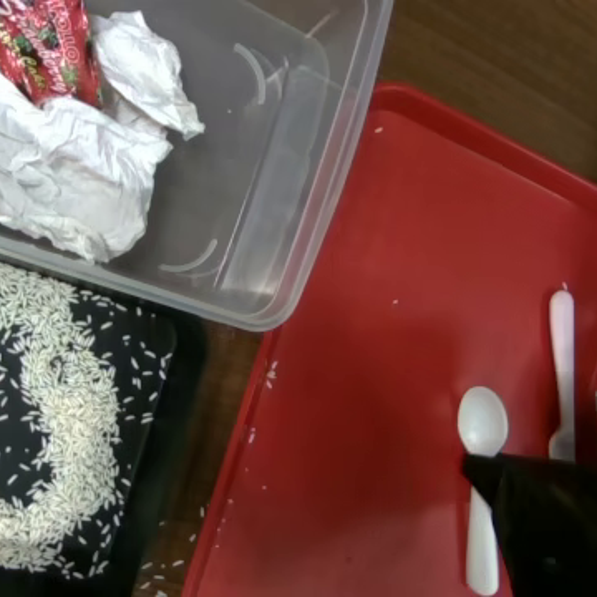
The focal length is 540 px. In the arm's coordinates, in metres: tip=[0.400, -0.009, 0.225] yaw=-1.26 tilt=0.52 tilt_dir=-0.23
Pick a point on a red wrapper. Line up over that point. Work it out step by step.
Red wrapper: at (35, 30)
Spot straight below the gripper: (123, 350)
Error right in the image ≈ -0.049 m
Error up in the image ≈ 0.166 m
Image right, in the arm's axes = (cos(yaw), sin(yaw)) = (cos(-1.26), sin(-1.26)) = (0.306, -0.952)
Image up, in the arm's axes = (-sin(yaw), cos(yaw)) = (0.952, 0.306)
Move = error right × image right + error up × image up = -0.049 × (0.306, -0.952) + 0.166 × (0.952, 0.306) = (0.143, 0.097) m
Target = tip + move = (0.400, -0.009) + (0.143, 0.097) = (0.543, 0.088) m
Distance to move = √(0.143² + 0.097²) = 0.173 m
Already lined up (within 0.02 m)? 0.173 ≥ 0.02, so no
